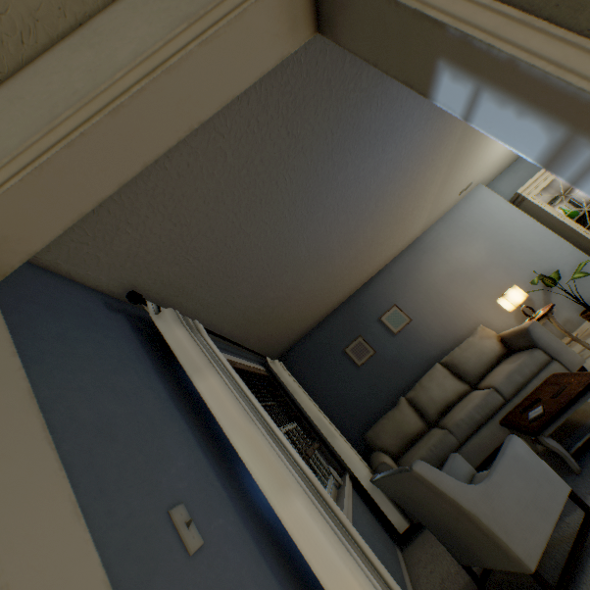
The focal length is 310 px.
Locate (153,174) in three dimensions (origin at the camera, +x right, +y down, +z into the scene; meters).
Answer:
(-0.59, -0.50, 1.29)

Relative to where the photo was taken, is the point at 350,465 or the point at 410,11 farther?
the point at 350,465

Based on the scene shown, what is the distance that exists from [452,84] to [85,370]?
4.28 feet

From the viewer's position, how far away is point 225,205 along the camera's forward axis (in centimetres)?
170

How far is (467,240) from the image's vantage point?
197 inches

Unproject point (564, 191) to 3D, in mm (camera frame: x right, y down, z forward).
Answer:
(4583, -1771, 5389)

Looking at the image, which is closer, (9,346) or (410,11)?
(410,11)

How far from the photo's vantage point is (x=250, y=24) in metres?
0.73

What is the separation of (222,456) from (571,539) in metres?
2.06

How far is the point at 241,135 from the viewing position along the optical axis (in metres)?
1.44

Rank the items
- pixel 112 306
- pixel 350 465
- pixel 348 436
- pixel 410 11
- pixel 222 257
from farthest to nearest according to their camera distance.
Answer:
1. pixel 348 436
2. pixel 350 465
3. pixel 222 257
4. pixel 112 306
5. pixel 410 11

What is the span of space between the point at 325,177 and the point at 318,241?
29.0 inches

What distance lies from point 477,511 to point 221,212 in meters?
2.10

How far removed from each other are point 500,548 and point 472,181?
4.74 m

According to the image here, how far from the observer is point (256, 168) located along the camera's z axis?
1.65 metres

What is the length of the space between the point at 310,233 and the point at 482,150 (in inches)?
119

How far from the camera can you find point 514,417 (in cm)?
278

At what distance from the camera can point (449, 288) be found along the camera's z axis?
4.82 meters

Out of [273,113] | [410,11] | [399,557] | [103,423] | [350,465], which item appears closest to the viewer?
[410,11]

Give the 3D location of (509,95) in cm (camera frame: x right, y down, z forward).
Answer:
(40, -37, 58)

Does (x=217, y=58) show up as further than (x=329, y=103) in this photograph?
No

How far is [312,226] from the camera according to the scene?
2533mm

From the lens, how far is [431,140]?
2.82m
